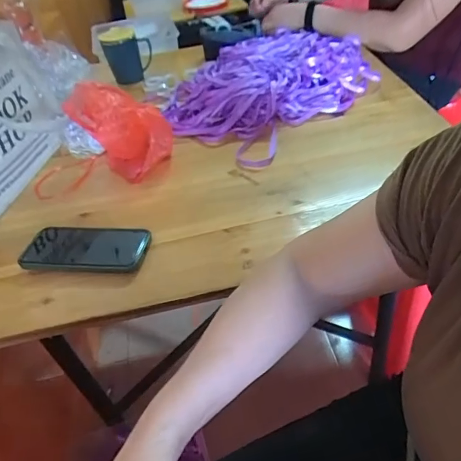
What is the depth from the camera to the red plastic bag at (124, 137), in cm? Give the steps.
Edges: (79, 83), (152, 169)
Real size across the line of sight ~ 18.4 cm
Size in pixels = sqrt((152 - 79)**2 + (169 - 83)**2) = 113 px
Focal length ~ 430 px
Distance = focal length * real size / size in pixels = 430 * 18.4 / 113 = 70.0 cm
